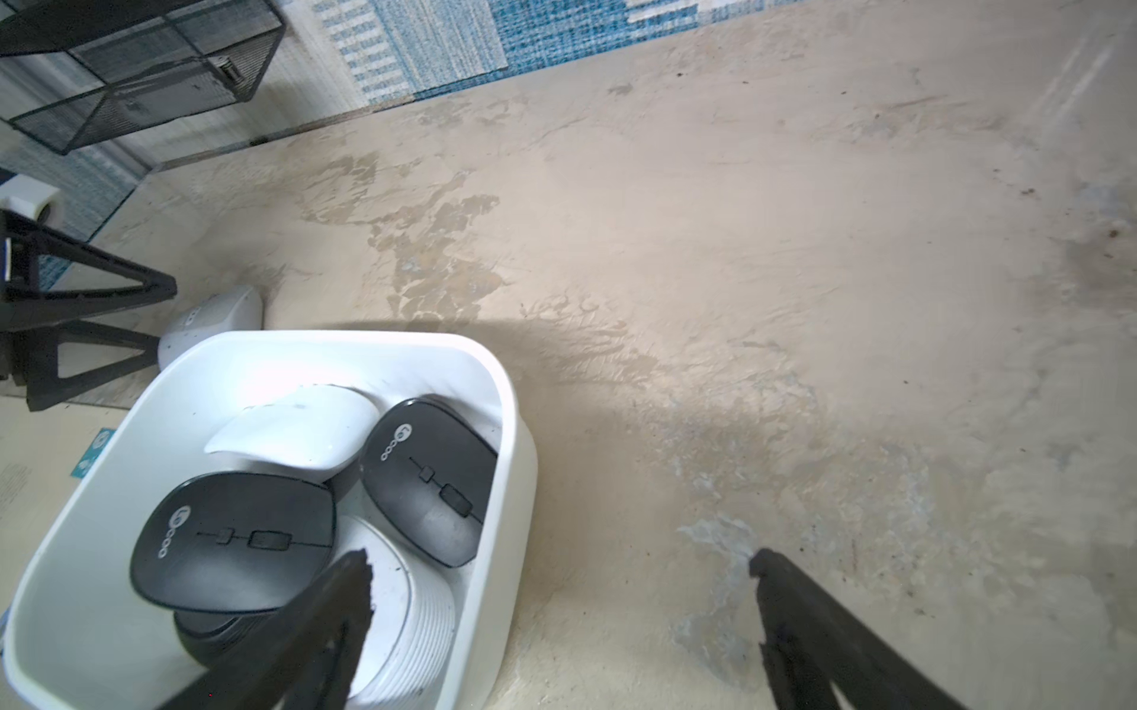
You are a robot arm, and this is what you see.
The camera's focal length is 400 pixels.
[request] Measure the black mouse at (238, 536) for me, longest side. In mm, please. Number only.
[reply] 89
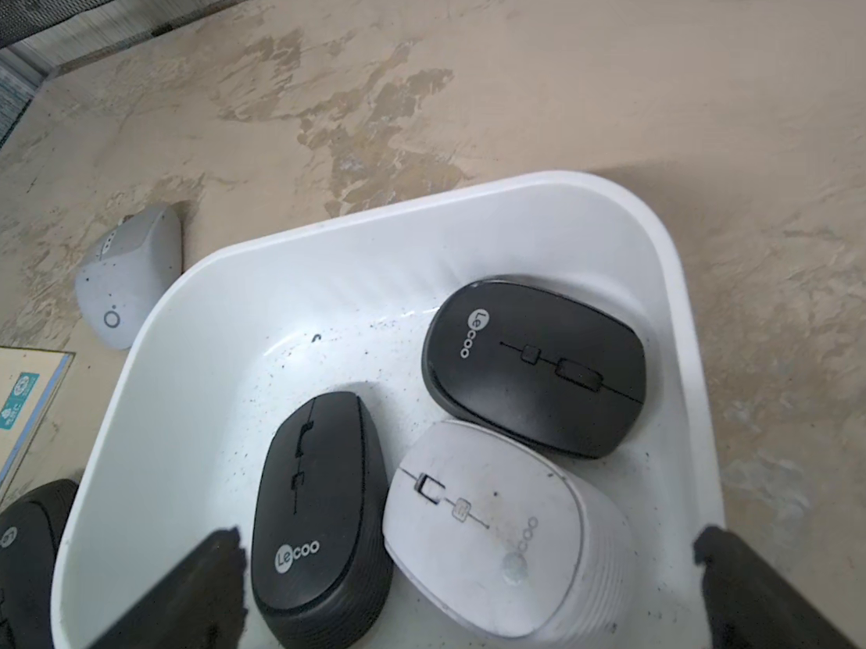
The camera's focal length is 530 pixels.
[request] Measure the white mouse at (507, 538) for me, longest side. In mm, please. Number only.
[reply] 98
